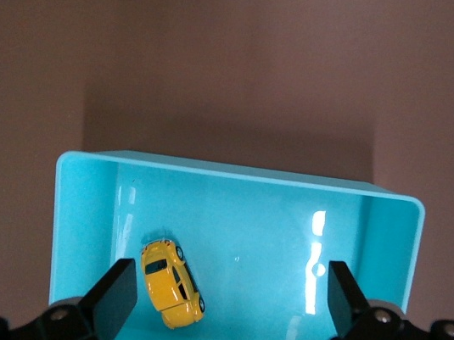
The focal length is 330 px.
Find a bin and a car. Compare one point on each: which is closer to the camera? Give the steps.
Bin: at (390, 241), depth ≈ 32.6 cm
Car: at (171, 282), depth ≈ 36.0 cm
Compare the depths: 32.6 < 36.0
Closer: bin
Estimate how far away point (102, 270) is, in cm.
38.0
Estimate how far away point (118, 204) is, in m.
0.388
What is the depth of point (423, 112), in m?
0.369
